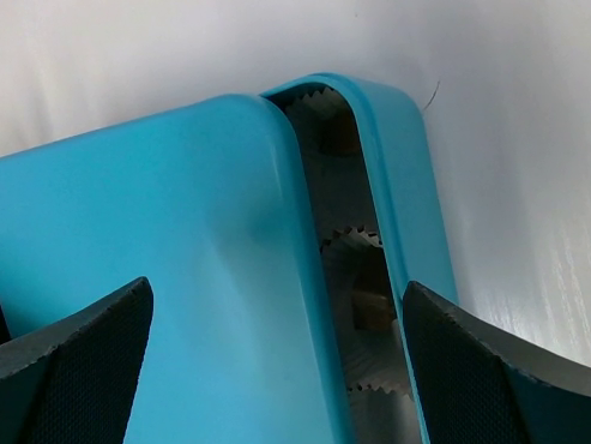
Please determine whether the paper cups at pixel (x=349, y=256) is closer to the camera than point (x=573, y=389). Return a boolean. false
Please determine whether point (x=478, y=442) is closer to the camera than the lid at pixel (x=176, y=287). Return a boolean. true
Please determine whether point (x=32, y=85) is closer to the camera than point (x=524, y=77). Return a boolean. false
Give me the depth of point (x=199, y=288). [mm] 186
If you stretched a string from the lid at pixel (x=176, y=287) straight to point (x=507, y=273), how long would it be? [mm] 135
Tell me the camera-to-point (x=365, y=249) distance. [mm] 194
